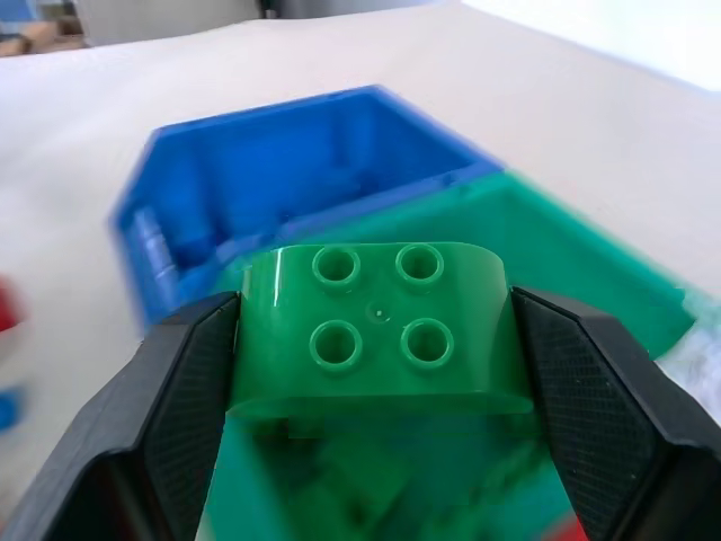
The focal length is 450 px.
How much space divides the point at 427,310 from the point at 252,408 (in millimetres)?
38

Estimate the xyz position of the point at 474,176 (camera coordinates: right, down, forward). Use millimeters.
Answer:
(56, -44, 208)

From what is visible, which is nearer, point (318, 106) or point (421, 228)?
point (421, 228)

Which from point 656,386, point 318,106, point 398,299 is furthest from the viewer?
point 318,106

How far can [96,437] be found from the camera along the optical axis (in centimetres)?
5.6

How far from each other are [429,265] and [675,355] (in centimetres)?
10.2

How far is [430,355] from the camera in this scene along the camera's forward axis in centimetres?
8.2

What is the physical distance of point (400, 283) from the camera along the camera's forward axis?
0.086 meters

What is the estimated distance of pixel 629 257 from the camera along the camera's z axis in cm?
17.0

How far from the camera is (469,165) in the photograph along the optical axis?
224mm

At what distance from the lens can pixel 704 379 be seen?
13.0 cm

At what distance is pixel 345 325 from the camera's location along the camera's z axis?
8.2 centimetres

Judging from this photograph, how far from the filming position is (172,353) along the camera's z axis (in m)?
0.067

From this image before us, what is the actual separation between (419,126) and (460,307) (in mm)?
194

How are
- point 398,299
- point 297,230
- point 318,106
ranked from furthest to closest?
point 318,106 → point 297,230 → point 398,299

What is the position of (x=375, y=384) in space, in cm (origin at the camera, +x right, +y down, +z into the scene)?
(0.4, 2.0, 7.9)

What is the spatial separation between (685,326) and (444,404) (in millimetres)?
121

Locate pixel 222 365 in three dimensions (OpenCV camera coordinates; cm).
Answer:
(-2.4, 1.8, 8.2)

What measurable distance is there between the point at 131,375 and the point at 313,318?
0.033m

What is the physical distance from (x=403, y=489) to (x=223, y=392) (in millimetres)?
87

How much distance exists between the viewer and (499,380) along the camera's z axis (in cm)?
8.0

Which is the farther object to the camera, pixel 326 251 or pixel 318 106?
pixel 318 106

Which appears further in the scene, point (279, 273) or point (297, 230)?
point (297, 230)
